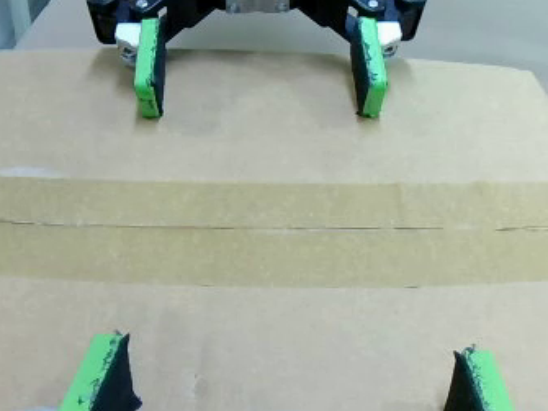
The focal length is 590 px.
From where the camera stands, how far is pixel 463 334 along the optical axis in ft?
0.532

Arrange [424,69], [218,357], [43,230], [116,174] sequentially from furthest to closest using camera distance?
[424,69] → [116,174] → [43,230] → [218,357]

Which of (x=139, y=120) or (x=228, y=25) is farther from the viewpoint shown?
(x=228, y=25)

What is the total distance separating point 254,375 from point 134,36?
0.157 m

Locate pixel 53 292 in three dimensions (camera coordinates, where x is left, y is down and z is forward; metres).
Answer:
(0.065, 0.026, 0.167)

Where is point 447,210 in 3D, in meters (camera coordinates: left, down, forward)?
(-0.063, 0.002, 0.208)

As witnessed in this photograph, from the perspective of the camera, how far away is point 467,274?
179 mm

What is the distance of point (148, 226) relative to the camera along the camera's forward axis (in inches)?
7.65

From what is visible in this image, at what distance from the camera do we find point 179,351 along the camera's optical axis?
0.509 ft

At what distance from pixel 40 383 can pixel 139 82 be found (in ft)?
0.430

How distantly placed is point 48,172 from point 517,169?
18.3cm

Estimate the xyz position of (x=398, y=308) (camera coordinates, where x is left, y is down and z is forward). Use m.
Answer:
(-0.036, 0.030, 0.169)

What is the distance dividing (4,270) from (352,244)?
4.39 inches

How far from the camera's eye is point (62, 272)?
17.3 centimetres

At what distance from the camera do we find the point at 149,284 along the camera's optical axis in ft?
0.565

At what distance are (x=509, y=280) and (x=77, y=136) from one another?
0.562 ft

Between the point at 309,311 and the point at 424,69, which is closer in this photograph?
the point at 309,311

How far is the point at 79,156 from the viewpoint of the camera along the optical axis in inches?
8.60

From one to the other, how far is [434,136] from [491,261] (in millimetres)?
74

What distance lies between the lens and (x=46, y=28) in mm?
538

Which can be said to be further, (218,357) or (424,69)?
(424,69)

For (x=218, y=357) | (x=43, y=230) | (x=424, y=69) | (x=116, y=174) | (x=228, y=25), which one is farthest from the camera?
(x=228, y=25)

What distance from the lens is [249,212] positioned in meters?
0.204
